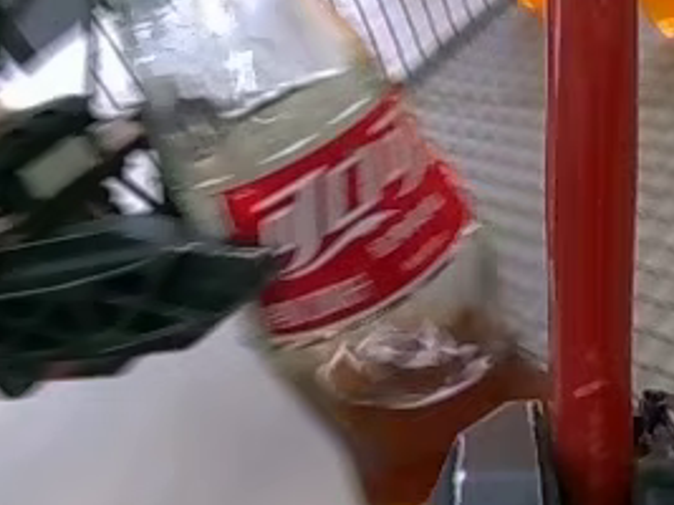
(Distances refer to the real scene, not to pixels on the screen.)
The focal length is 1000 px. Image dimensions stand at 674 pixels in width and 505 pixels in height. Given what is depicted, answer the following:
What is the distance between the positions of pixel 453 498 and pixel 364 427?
0.146 metres

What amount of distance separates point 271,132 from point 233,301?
3.5 cm

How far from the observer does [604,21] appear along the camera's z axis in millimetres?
78

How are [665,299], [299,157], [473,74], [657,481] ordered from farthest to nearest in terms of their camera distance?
[473,74]
[665,299]
[299,157]
[657,481]

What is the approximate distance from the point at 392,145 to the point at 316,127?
0.054 feet

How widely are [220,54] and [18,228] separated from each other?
68 millimetres

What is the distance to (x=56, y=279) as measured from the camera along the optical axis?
0.219 m

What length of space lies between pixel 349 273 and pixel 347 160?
2.3 cm

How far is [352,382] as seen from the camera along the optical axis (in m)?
0.215

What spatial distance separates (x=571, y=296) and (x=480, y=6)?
479mm

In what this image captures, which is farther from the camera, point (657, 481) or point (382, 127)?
point (382, 127)

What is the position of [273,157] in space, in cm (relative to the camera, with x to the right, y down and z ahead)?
(-1.2, -1.8, 20.0)

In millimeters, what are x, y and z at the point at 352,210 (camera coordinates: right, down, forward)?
(3, -8, 205)

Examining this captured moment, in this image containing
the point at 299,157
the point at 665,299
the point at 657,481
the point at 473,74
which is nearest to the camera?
the point at 657,481

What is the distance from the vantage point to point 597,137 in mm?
78

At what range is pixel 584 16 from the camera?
0.079m

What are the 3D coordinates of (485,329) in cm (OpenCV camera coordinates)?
(3.3, 1.7, 21.9)

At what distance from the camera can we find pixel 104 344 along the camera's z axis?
0.226m

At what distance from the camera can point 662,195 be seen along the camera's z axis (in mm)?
351

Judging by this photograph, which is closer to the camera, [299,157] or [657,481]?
[657,481]

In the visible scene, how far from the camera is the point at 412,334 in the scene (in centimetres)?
21.3

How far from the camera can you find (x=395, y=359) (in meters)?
0.213

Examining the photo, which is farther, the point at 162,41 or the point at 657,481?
the point at 162,41
